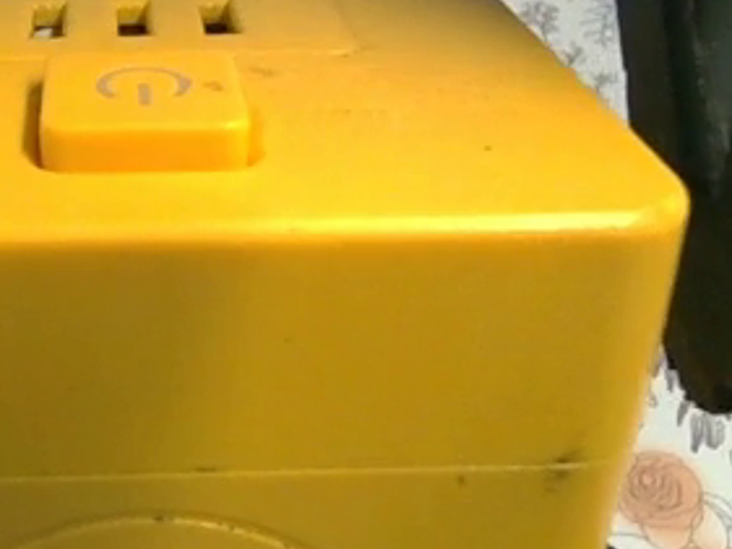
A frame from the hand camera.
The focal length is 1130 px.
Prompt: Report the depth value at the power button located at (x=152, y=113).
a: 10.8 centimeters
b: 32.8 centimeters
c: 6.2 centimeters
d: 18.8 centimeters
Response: c

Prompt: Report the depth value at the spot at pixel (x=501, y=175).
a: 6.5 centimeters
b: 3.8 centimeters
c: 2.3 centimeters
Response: a

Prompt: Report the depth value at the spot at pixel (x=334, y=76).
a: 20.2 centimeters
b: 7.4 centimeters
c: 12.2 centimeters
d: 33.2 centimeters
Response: b

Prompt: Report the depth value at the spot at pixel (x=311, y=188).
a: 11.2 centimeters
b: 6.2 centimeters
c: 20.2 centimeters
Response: b

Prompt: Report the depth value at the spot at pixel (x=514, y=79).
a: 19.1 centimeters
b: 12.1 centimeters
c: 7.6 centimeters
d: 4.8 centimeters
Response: c

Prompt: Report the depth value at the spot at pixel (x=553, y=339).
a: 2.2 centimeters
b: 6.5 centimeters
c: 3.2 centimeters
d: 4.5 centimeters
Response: b

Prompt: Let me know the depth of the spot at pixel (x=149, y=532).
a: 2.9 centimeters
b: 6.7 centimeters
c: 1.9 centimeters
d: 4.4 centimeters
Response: b

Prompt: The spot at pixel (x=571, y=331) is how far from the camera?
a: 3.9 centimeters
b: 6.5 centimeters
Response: b

